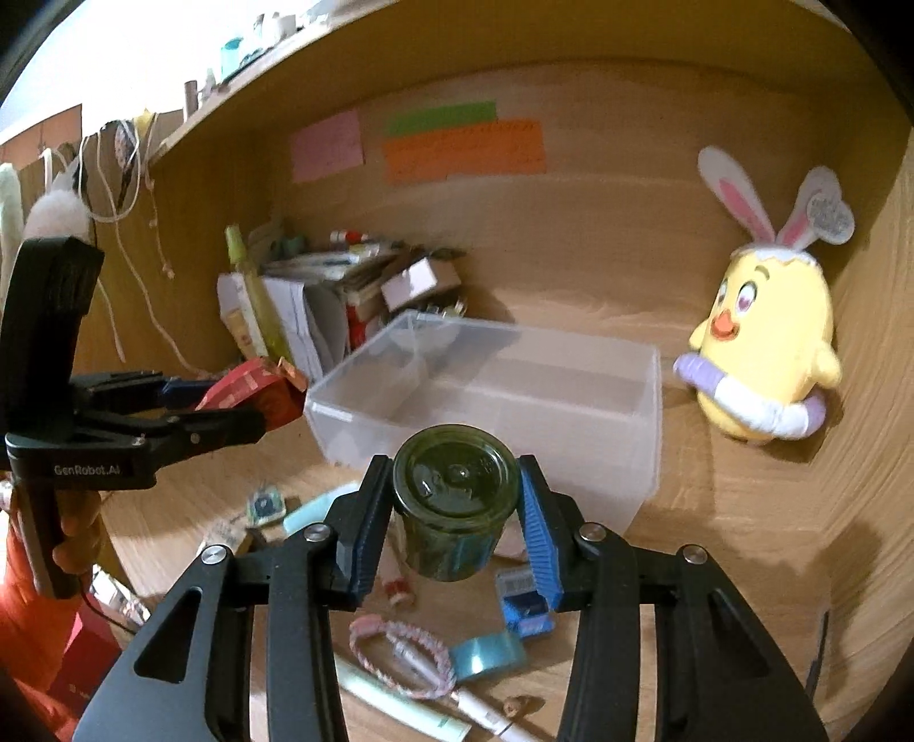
What's the dark green bottle's width? Answer: 1.5 in
How much distance separates the camera from the dark green bottle? Answer: 4.4 in
